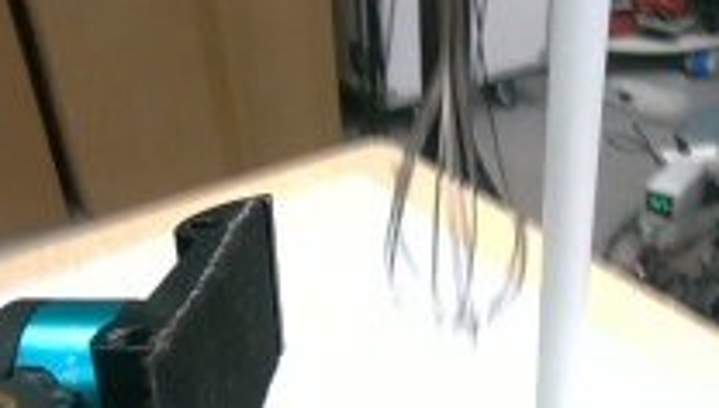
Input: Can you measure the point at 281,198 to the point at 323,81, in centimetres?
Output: 151.3 cm
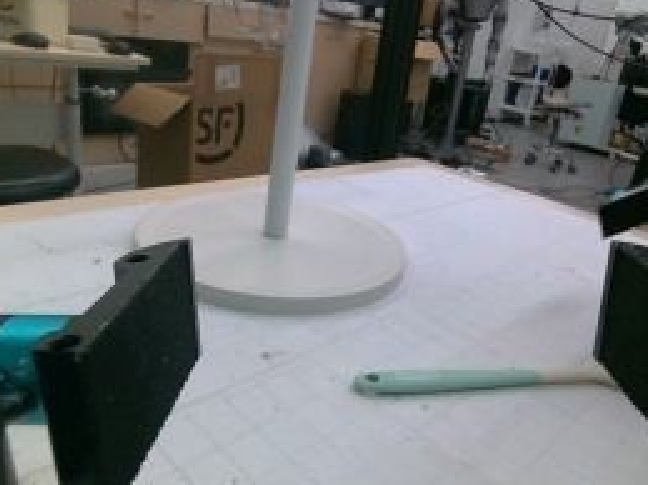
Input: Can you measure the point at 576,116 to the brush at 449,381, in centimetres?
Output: 480.4 cm
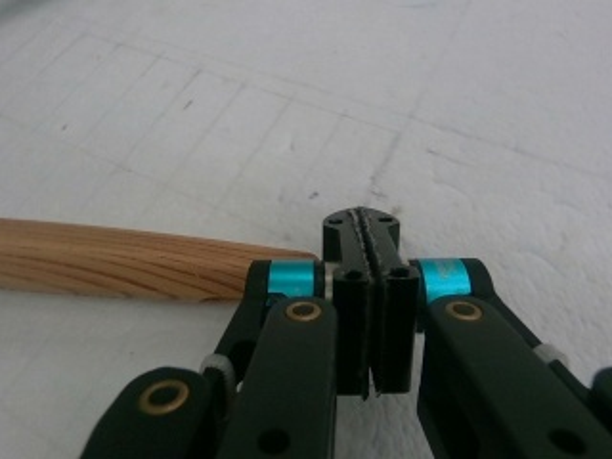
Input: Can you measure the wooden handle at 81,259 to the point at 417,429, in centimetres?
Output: 9.1 cm
